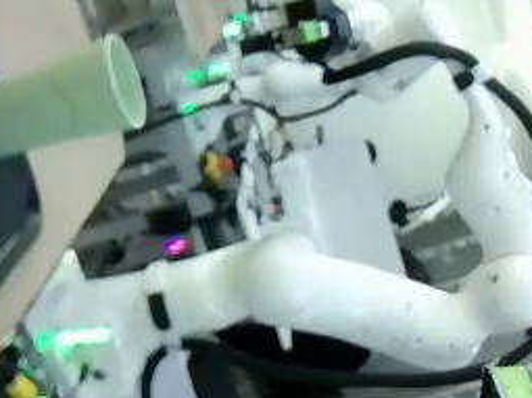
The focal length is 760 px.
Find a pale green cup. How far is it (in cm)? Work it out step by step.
Pixel: (90, 94)
Endpoints: (40, 69), (60, 142)
Size in pixels = √((60 - 40)² + (142 - 69)²) = 76 px
Actual size ≈ 6.8 cm
Distance from the camera = focal length × actual size / size in pixels = 760 × 6.8 / 76 = 68.0 cm
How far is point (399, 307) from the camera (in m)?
0.98
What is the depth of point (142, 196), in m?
2.98
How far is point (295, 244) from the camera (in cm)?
102.9
